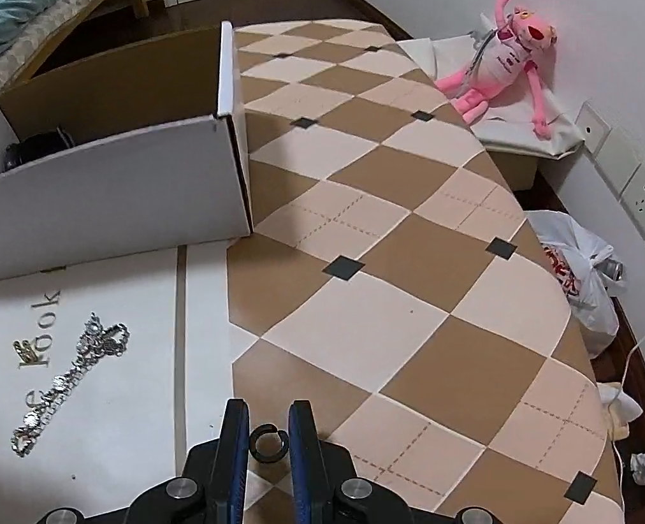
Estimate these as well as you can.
Query: The point at [60, 102] is it farther from camera than the point at [369, 338]? (Y/N)
Result: Y
Query: How much distance separates the camera from the point at [95, 494]? (in mm)
Result: The camera is 116 mm from the point at [95, 494].
Query: What's the range from the camera to the point at [485, 362]? (in mm)
Result: Close to 155 mm.
Query: what is distance of the point at [67, 247] to the camera
(in mm)
Result: It's roughly 172 mm from the lens.
Query: What distance is the point at [554, 292] from the camera at? (in mm)
Result: I'd say 176 mm.
